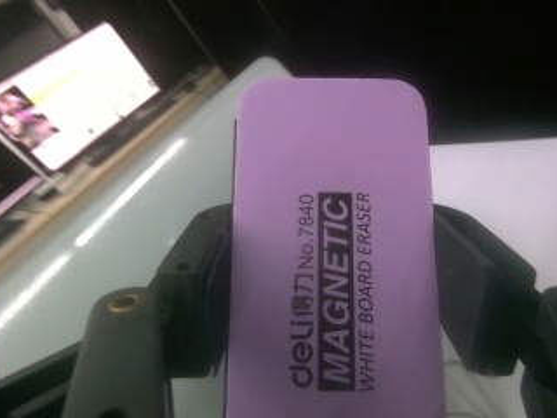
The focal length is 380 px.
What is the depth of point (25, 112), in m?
1.289
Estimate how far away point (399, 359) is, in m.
0.078
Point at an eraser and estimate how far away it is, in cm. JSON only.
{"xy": [335, 331], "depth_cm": 7.7}
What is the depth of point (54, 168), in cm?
136.4
